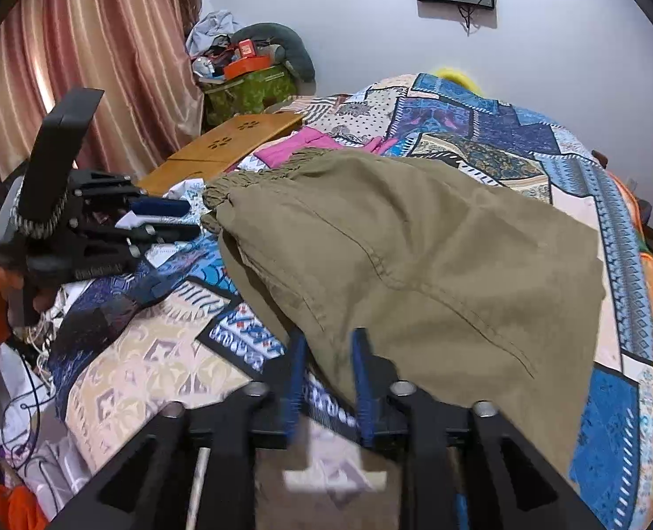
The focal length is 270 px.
What distance separates the point at (480, 394) from the cluttered green bag near (248, 89), in cm? Answer: 164 cm
Estimate how far from the lens the point at (190, 270) is. Use cm. Answer: 20 cm
Determine whether the cluttered green bag near (248, 89) is positioned farther from the camera than the point at (480, 394). Answer: yes
Taking 16 cm as the threshold, is the point at (212, 406) beyond it from the camera? Answer: no
From this vantage point, how far off is the point at (119, 388), in cm? Answer: 11 cm
i need the depth for the point at (363, 230)
Use cm. Answer: 18 cm
